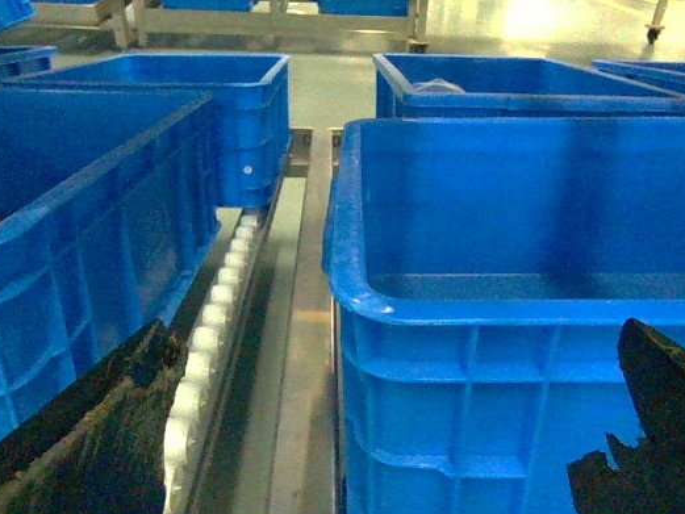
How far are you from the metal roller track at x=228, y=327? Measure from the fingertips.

The metal roller track at x=228, y=327 lies roughly 395 mm from the fingertips.

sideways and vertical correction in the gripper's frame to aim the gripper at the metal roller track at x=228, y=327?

The alignment correction needed for the metal roller track at x=228, y=327 in the gripper's own frame is 117 mm to the left and 252 mm down.

